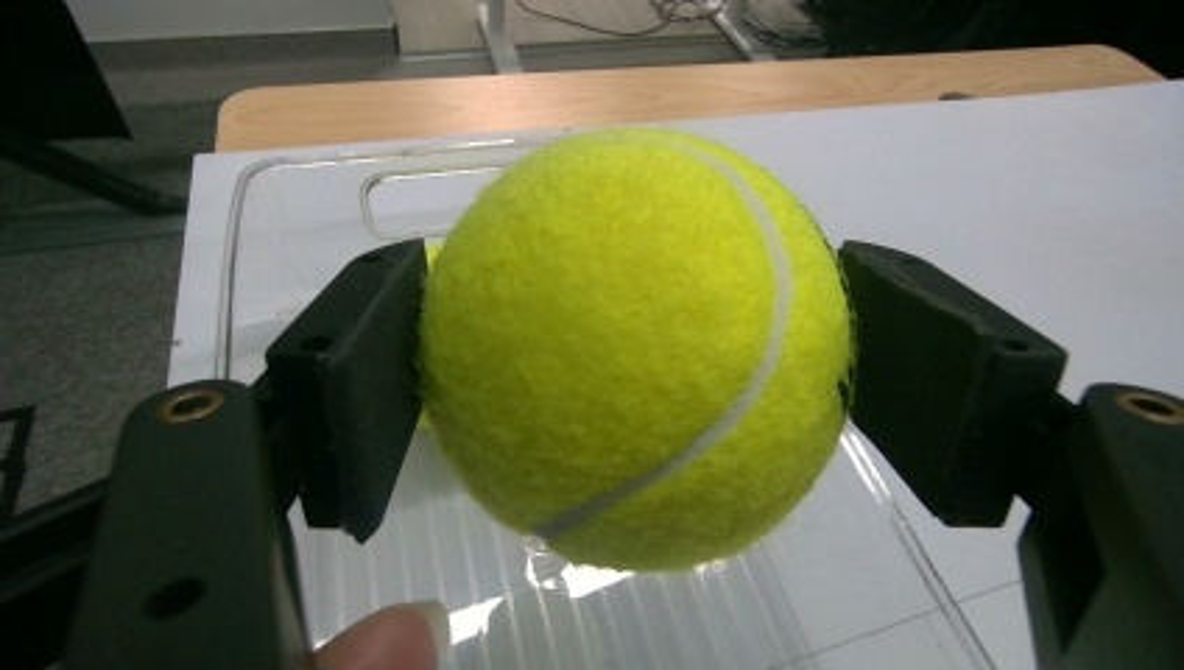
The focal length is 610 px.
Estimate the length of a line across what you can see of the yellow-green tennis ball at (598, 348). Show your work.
True size: about 6.5 cm
Endpoints: (423, 348), (850, 348)
Size in pixels = 850 - 423 = 427 px
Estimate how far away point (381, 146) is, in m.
0.34
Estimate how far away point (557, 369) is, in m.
0.08
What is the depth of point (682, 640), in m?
0.19
